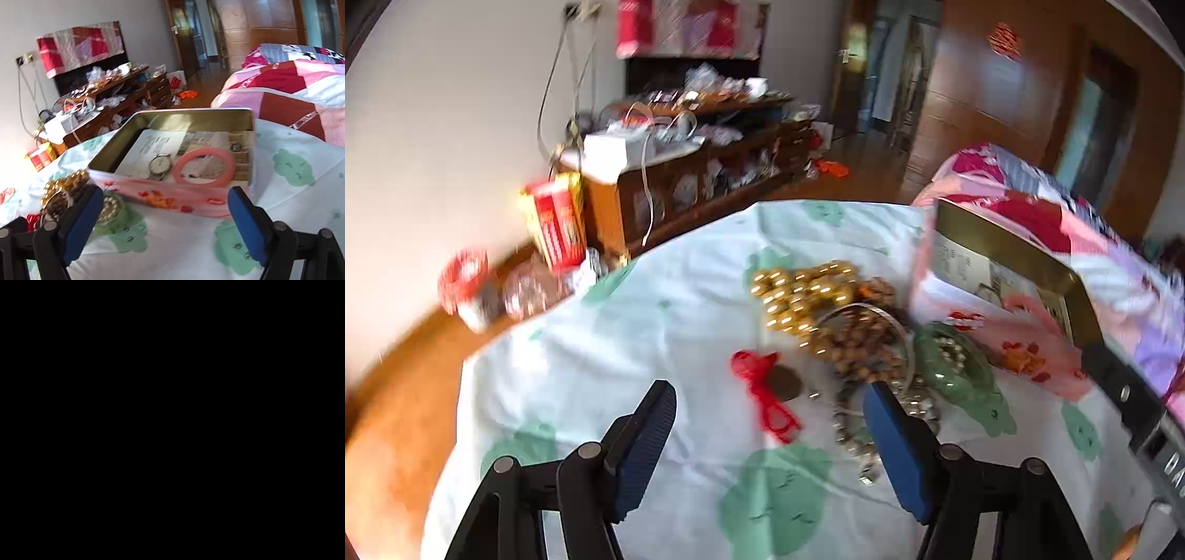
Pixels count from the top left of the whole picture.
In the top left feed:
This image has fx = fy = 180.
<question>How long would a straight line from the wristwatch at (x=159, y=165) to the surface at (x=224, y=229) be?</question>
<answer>0.119 m</answer>
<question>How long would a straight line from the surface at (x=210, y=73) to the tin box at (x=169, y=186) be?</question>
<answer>3.437 m</answer>
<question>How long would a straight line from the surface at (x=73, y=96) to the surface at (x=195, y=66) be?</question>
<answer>2.769 m</answer>
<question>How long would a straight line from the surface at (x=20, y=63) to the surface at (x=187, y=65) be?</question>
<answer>2.711 m</answer>
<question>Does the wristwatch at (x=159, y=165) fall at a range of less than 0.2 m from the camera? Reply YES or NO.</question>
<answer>NO</answer>
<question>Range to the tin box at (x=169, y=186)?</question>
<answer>0.165 m</answer>
